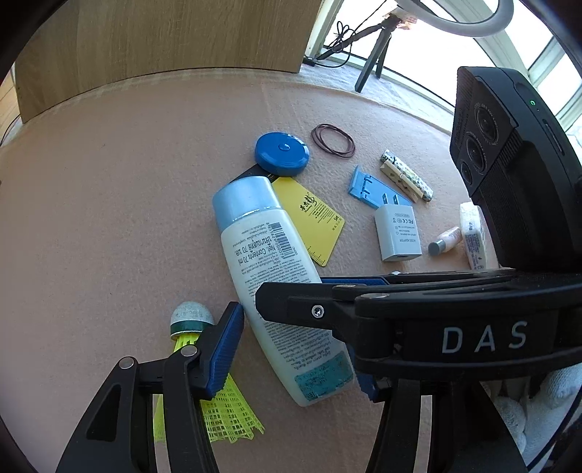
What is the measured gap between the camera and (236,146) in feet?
0.622

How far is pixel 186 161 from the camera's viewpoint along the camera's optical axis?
0.555 feet

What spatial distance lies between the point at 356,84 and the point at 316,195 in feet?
0.982

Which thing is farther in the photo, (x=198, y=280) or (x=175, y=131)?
(x=175, y=131)

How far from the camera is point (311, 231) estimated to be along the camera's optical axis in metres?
0.175

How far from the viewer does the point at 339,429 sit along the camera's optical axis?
121 millimetres

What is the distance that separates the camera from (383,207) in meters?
0.181

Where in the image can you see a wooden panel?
(164, 36)

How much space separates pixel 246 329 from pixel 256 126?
0.193 m

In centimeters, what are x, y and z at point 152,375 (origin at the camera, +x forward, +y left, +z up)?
(6.2, 5.2, -4.8)

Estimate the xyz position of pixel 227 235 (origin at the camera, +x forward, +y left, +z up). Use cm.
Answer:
(12.7, 3.8, 0.7)

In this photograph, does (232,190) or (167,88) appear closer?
(232,190)

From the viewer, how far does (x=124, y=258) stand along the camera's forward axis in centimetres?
12.6

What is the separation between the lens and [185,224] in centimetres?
14.9

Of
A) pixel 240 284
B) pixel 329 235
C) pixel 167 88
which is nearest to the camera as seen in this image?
pixel 240 284

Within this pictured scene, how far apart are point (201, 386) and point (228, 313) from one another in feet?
0.150

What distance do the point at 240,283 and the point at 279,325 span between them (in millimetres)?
31

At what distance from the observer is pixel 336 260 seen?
0.173 meters
